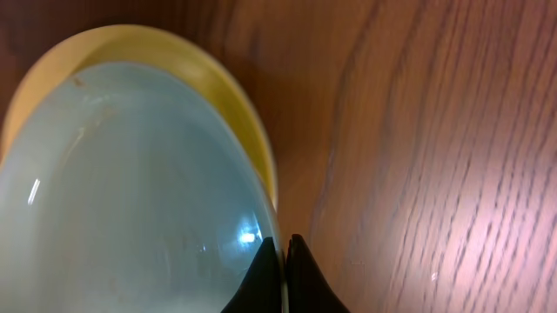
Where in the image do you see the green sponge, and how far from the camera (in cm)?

no green sponge in this image

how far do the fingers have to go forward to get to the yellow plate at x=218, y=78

approx. 9.4 cm

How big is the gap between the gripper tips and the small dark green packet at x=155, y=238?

small dark green packet not found

